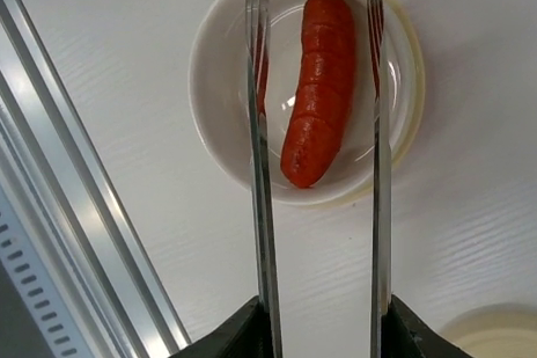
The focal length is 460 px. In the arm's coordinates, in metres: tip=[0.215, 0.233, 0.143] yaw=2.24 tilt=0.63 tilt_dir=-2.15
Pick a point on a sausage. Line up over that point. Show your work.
Sausage: at (324, 97)
Going straight down, the gripper lands at: (375, 217)
Error right in the picture: about -0.021 m
Error up in the picture: about 0.067 m
Picture right, in the arm's axes = (cos(yaw), sin(yaw)) = (cos(2.24), sin(2.24)) = (-0.620, 0.784)
Picture up, in the arm's axes = (-sin(yaw), cos(yaw)) = (-0.784, -0.620)
Move = error right * picture right + error up * picture up = -0.021 * (-0.620, 0.784) + 0.067 * (-0.784, -0.620) = (-0.040, -0.058) m
Goal = tip + move = (0.215, 0.233) + (-0.040, -0.058) = (0.175, 0.175) m
Distance to move = sqrt((-0.040)^2 + (-0.058)^2) = 0.070 m
Already lined up (within 0.02 m)? 0.070 >= 0.02, so no
